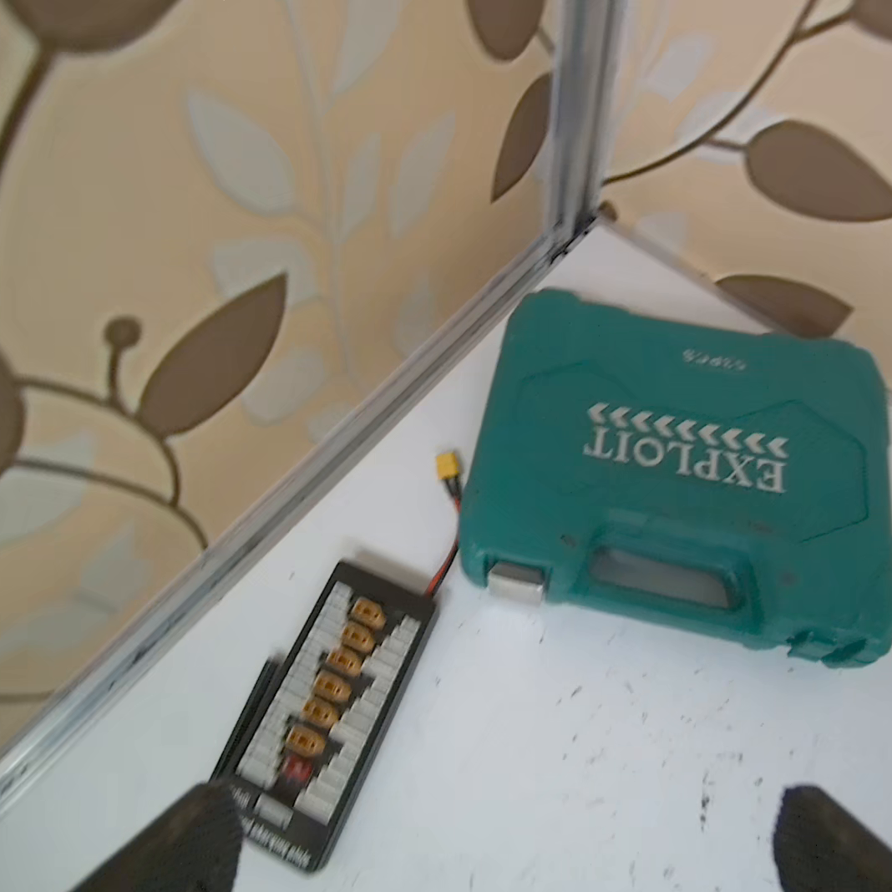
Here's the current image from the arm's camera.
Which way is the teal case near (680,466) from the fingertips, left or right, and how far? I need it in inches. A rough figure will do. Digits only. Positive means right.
4

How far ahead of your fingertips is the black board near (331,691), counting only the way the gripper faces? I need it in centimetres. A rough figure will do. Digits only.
17

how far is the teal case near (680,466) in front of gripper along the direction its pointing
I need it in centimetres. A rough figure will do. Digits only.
23

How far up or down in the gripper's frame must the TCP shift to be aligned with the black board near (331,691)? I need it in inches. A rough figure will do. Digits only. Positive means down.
5

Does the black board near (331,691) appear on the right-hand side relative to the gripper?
No.

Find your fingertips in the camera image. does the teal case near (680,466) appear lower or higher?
Higher.

